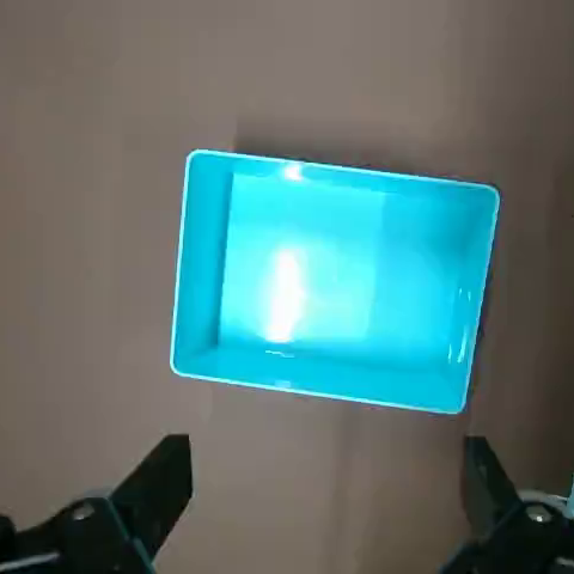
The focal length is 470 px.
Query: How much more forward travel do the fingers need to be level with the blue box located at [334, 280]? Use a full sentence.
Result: Along the tool axis, the blue box located at [334, 280] sits beyond the tool tip by 0.425 m.
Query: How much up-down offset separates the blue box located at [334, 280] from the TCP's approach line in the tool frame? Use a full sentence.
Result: To bring the jaws onto the blue box located at [334, 280] vertically in the wrist view, the gripper should travel 0.013 m up.
